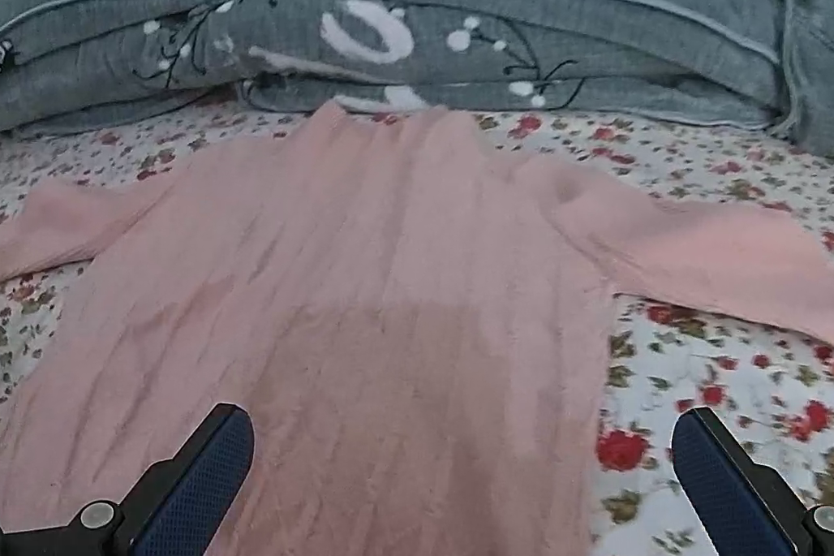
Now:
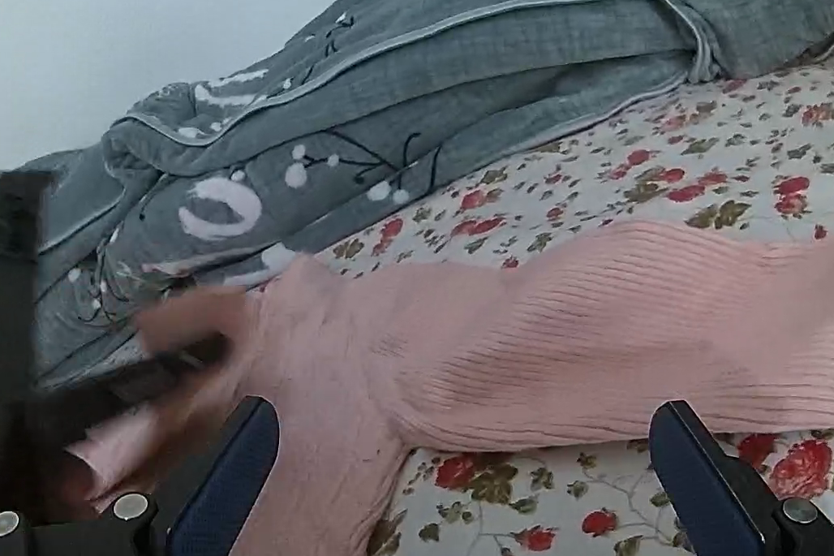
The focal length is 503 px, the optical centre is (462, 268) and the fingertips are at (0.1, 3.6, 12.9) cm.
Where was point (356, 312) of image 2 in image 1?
[519, 177]
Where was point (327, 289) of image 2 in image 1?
[485, 149]
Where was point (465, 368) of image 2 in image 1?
[664, 252]
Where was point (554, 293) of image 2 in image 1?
[733, 230]
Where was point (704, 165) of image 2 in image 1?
[777, 195]
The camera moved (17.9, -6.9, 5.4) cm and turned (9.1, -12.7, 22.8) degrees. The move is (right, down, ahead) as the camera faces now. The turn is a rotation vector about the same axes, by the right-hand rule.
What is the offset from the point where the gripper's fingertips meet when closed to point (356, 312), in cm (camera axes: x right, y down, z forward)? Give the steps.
Match in image 1: (519, 177)
Lens distortion: small
Corrected for the turn = (519, 177) rotated by (-9.1, 12.7, -22.8) degrees = (606, 216)
Parallax in x = 606 - 356 = 250 px
Pixels from centre = 606 - 462 = 144 px
Depth = (focal length * move right - pixels from centre * move ahead) / parallax = (503 * 17.9 - 144 * 5.4) / 250 = (9003.7 - 777.6) / 250 = 8226.1 / 250 = 32.9 cm
Right of the camera ~ -7.1 cm
Down from the camera ~ 2.9 cm
Offset = (right, down, depth) - fingertips = (-7.1, 2.9, 32.9) - (0.1, 3.6, 12.9) = (-7.2, -0.7, 20.0) cm
Would closing now pinch that exact spot? no
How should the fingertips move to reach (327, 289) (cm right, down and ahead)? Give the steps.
Match in image 1: (485, 149)
Lens distortion: small
Corrected for the turn = (485, 149) rotated by (-9.1, 12.7, -22.8) degrees = (562, 206)
Parallax in x = 562 - 327 = 235 px
Pixels from centre = 562 - 462 = 100 px
Depth = (focal length * move right - pixels from centre * move ahead) / parallax = (503 * 17.9 - 100 * 5.4) / 235 = (9003.7 - 540) / 235 = 8463.7 / 235 = 36.0 cm
Right of the camera ~ -9.9 cm
Down from the camera ~ 1.6 cm
Offset = (right, down, depth) - fingertips = (-9.9, 1.6, 36.0) - (0.1, 3.6, 12.9) = (-10.0, -2.0, 23.1) cm
Would closing now pinch that exact spot? no
